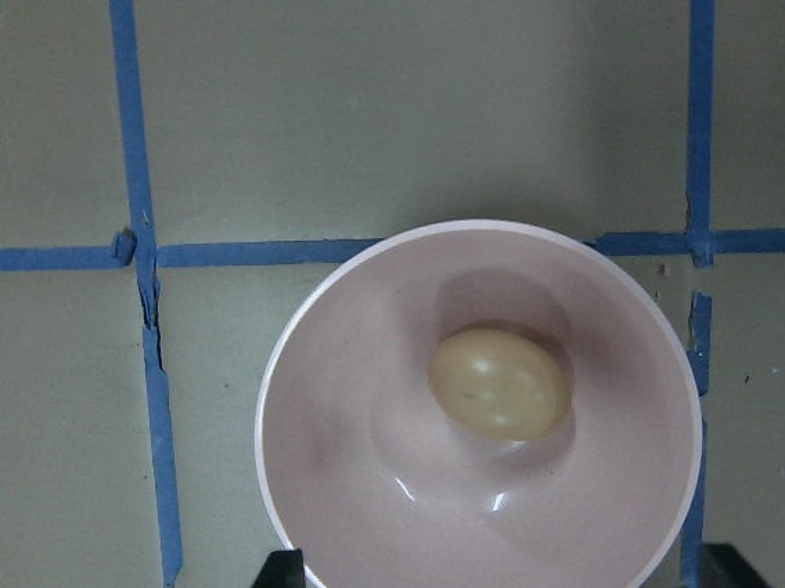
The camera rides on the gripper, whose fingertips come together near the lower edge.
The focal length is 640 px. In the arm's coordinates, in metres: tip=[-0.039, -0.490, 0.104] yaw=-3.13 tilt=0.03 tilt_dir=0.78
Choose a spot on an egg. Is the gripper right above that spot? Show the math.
Egg: pixel (499, 382)
Where the gripper would land: (483, 441)
Error right in the image ~ 0.005 m
Error up in the image ~ 0.029 m
Image right, in the arm's axes = (cos(yaw), sin(yaw)) = (cos(-3.13), sin(-3.13)) = (-1.000, -0.012)
Image up, in the arm's axes = (-sin(yaw), cos(yaw)) = (0.012, -1.000)
Move = error right * image right + error up * image up = 0.005 * (-1.000, -0.012) + 0.029 * (0.012, -1.000) = (-0.005, -0.029) m
Target = tip + move = (-0.039, -0.490) + (-0.005, -0.029) = (-0.044, -0.519) m
Distance to move = sqrt((-0.005)**2 + (-0.029)**2) = 0.029 m
Lined up (within 0.02 m)? 0.029 >= 0.02, so no
